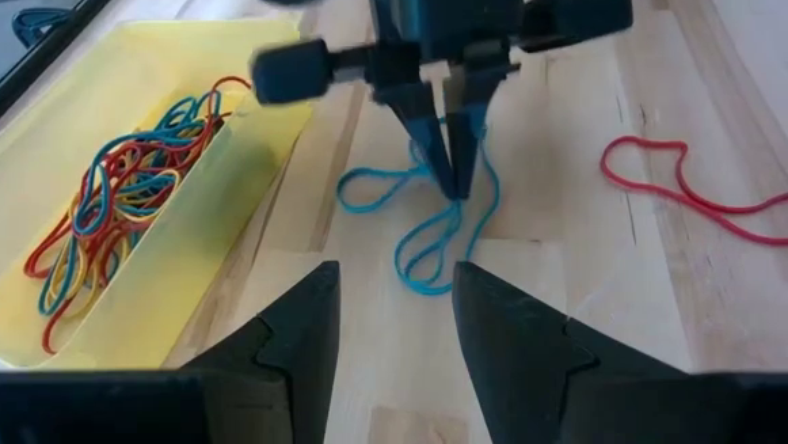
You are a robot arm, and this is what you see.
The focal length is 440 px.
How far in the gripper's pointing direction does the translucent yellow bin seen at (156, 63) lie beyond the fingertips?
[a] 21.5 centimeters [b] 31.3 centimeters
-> b
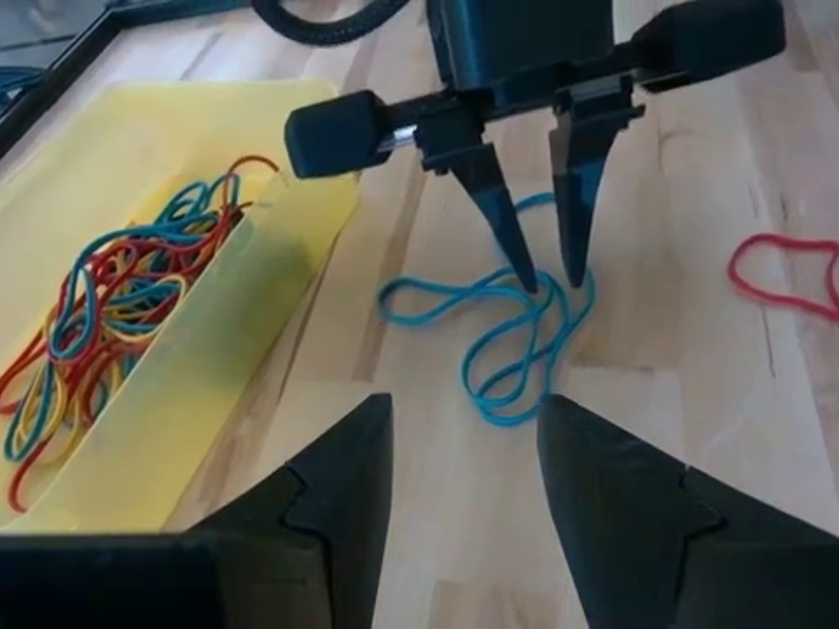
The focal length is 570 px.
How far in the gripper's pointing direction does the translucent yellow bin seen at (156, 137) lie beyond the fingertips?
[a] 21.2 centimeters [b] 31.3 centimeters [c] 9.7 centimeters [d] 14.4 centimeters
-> b
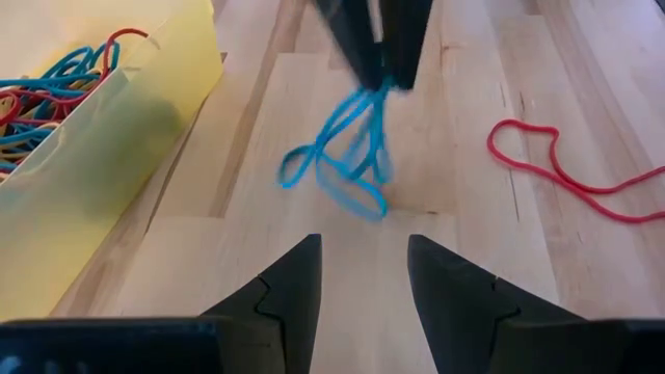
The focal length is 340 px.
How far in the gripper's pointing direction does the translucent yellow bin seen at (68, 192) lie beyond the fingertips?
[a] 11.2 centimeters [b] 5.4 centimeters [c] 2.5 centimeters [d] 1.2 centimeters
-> b
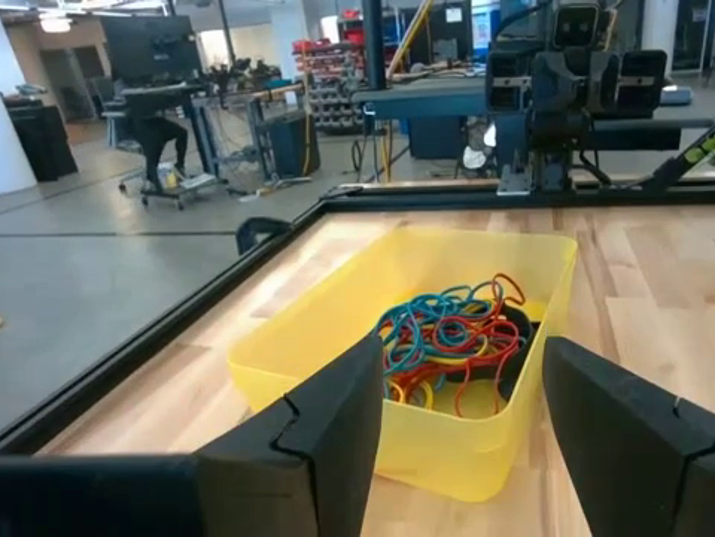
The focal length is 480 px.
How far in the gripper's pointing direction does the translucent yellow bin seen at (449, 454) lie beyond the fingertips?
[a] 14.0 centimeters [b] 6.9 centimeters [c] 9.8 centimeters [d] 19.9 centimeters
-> c
